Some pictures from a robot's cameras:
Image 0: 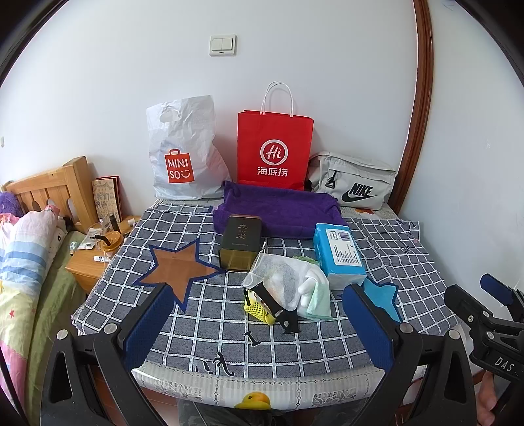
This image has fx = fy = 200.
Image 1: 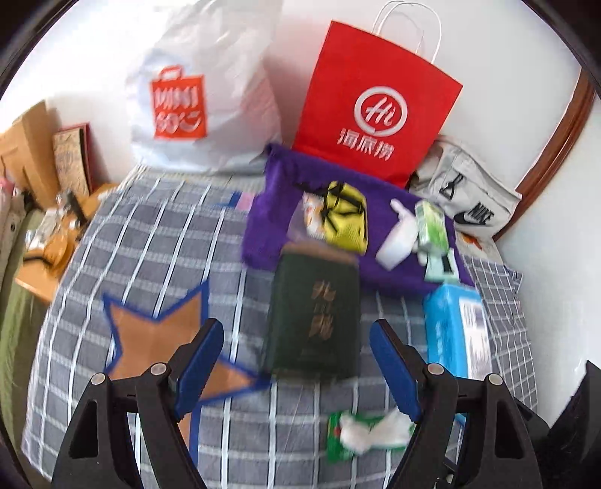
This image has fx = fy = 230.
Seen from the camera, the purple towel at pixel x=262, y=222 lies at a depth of 23 centimetres.
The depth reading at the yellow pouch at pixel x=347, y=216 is 32 centimetres.
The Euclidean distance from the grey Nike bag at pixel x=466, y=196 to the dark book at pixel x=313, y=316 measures 43 centimetres.
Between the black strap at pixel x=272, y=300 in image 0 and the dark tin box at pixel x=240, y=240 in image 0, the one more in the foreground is the black strap.
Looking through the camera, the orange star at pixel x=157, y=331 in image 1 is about 19 centimetres away.
